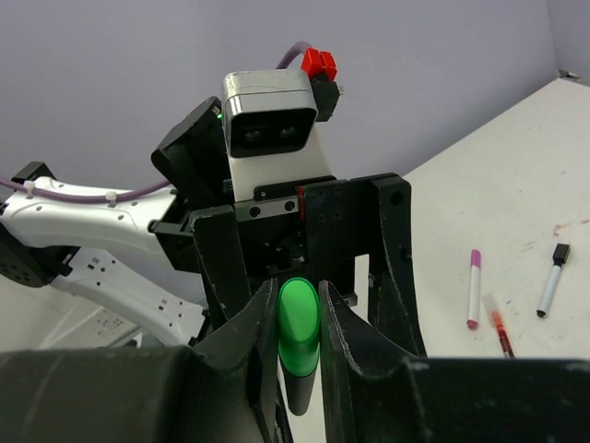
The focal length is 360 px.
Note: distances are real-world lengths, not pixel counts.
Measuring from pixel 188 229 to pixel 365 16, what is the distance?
1.669ft

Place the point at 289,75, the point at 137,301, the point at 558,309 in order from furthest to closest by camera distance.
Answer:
1. the point at 137,301
2. the point at 558,309
3. the point at 289,75

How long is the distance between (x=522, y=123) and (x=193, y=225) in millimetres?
695

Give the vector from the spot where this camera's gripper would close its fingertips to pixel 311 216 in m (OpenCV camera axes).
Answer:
(0.006, -0.024, 0.054)

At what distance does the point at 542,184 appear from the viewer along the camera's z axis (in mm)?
548

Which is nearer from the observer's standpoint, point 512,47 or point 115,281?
point 115,281

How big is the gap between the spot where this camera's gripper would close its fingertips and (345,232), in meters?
0.071

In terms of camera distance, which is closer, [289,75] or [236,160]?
[289,75]

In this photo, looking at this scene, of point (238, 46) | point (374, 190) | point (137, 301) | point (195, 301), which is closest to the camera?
point (374, 190)

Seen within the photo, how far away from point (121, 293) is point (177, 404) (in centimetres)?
48.7

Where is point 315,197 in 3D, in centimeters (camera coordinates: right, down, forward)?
(0.7, -1.6, 20.0)

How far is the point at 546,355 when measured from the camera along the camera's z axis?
0.397 meters

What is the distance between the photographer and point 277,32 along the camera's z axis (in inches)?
23.56

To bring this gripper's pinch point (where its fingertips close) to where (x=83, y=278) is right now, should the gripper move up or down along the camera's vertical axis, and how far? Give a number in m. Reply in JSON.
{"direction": "down", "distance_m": 0.044}

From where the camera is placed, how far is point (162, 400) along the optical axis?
3.1cm

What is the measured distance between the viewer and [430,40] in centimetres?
64.7

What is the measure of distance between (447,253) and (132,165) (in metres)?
0.577

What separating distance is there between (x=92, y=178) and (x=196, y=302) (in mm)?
374

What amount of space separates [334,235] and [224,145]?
3.90 inches

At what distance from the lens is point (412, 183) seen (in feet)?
2.363

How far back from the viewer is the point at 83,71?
22.60 inches

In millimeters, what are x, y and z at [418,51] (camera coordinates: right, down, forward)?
(210, -319, 653)

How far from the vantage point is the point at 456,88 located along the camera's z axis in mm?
704

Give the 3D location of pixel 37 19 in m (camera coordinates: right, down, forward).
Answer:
(-0.390, -0.305, 0.528)

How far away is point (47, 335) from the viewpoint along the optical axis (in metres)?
0.948

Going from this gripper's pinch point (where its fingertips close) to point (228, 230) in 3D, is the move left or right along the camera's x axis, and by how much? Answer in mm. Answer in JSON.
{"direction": "left", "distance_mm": 35}

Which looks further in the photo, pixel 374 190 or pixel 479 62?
pixel 479 62
